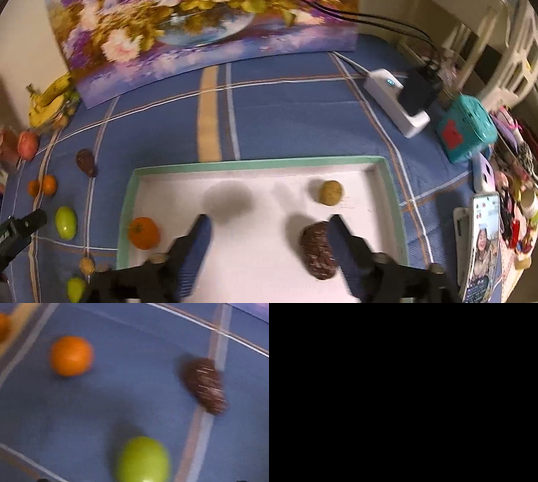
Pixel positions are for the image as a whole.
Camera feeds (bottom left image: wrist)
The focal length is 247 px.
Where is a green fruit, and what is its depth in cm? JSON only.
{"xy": [144, 470], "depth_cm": 16.8}
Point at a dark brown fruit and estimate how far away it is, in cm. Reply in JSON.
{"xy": [204, 385], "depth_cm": 21.8}
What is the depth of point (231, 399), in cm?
23.8
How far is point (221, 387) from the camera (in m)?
0.220
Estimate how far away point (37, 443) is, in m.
0.195
